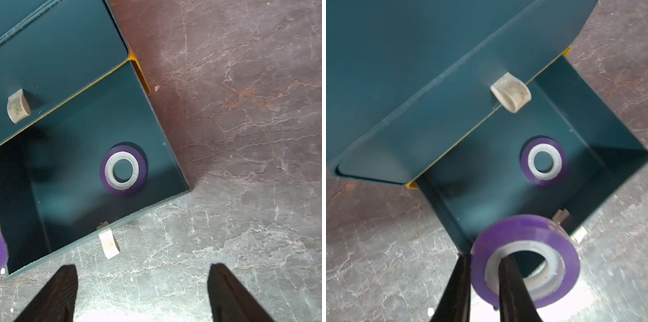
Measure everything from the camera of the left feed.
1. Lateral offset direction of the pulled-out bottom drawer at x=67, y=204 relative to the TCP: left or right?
left
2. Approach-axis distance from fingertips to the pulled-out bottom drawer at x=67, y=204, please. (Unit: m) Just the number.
0.150
